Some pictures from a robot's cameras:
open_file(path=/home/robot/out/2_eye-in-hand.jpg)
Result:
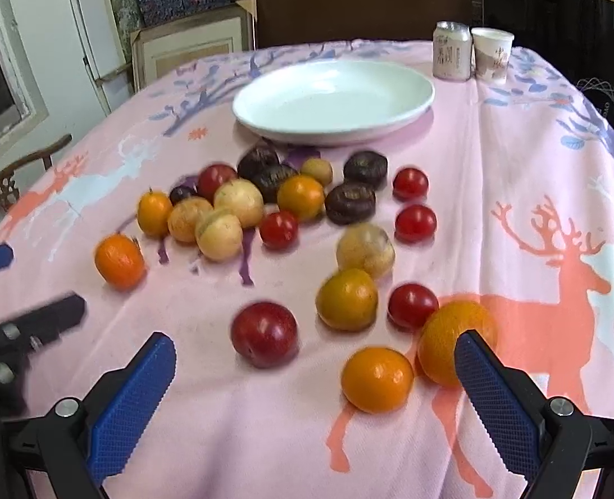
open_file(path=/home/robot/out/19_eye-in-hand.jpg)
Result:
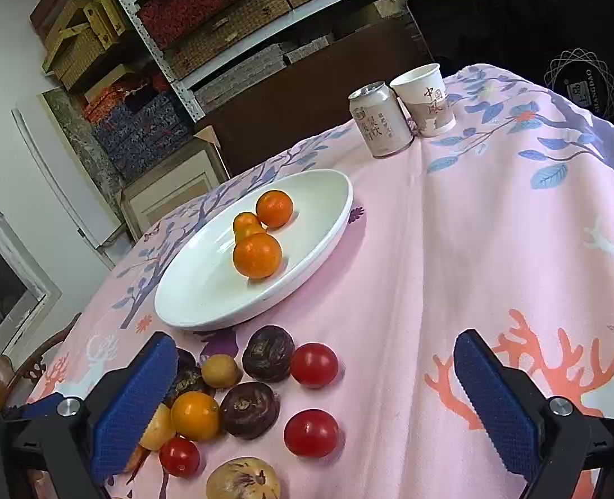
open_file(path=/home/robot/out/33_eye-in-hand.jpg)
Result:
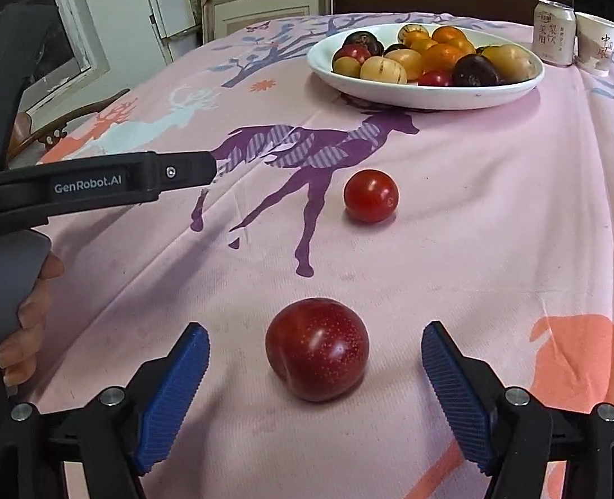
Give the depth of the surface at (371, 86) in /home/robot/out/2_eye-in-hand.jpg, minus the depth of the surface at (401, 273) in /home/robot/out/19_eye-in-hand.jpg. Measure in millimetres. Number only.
195
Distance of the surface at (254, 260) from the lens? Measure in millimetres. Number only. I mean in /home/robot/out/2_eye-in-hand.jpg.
266
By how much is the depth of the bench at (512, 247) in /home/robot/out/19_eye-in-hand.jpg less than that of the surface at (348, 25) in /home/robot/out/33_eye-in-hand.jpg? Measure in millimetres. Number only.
324
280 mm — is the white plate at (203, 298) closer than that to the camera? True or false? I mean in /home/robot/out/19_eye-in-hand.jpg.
False.
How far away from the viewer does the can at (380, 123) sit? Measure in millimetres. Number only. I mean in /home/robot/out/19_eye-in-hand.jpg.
412
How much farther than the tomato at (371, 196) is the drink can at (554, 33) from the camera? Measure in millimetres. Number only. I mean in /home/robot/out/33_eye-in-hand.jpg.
124
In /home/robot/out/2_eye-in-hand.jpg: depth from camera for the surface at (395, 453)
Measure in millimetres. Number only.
151
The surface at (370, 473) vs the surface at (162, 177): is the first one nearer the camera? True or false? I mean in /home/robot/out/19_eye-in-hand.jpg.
True.
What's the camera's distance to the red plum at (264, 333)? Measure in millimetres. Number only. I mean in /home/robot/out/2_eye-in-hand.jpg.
182
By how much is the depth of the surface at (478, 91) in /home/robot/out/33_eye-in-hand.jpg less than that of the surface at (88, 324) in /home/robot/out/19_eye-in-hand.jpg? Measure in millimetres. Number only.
294
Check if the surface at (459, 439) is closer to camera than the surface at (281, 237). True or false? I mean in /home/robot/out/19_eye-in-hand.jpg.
True.
